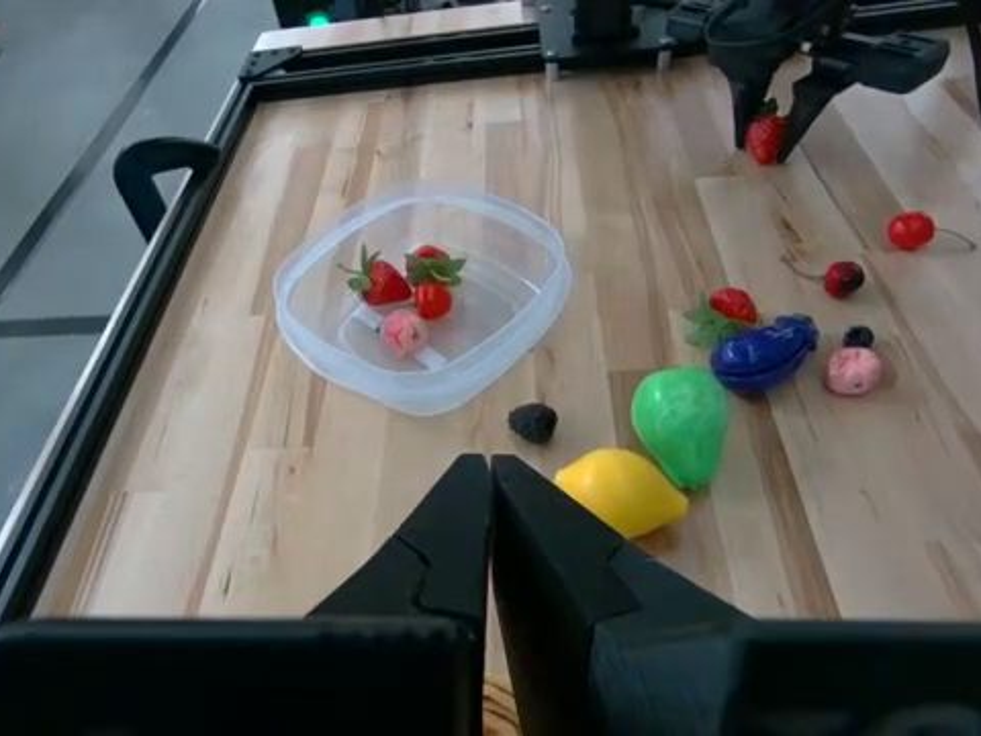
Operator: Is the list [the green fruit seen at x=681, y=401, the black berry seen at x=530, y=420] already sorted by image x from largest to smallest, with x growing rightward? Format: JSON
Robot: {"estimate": "yes"}
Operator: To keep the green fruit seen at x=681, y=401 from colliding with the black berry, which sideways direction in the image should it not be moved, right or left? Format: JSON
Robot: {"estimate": "left"}
